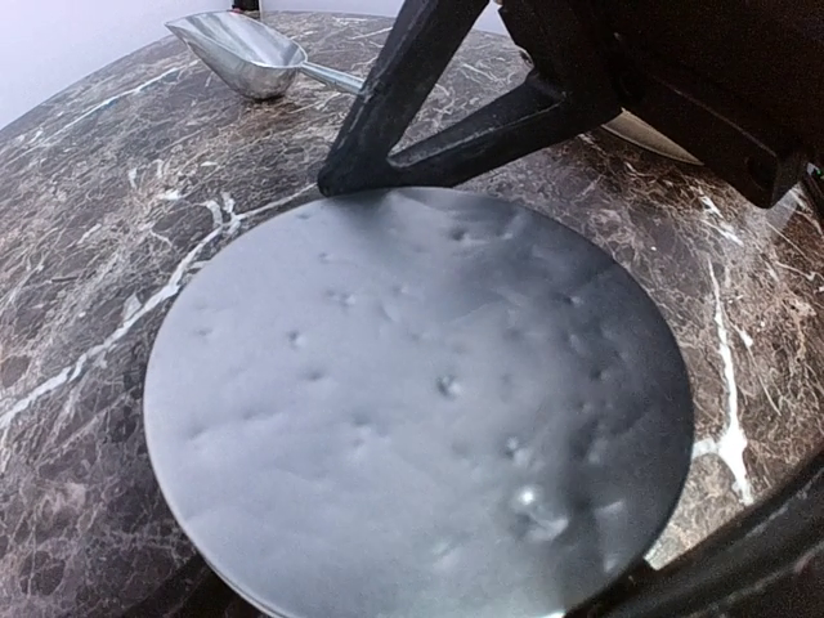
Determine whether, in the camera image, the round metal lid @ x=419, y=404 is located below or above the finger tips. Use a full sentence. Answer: The round metal lid @ x=419, y=404 appears above the finger tips in the camera image.
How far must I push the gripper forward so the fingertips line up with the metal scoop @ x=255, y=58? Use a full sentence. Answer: The remaining forward travel before the fingers are even with the metal scoop @ x=255, y=58 is 24 cm.
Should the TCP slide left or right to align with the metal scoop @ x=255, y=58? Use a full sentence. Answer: With the gripper as reference, the metal scoop @ x=255, y=58 sits to the left.
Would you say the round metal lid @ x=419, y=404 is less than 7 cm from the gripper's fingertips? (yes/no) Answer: Yes
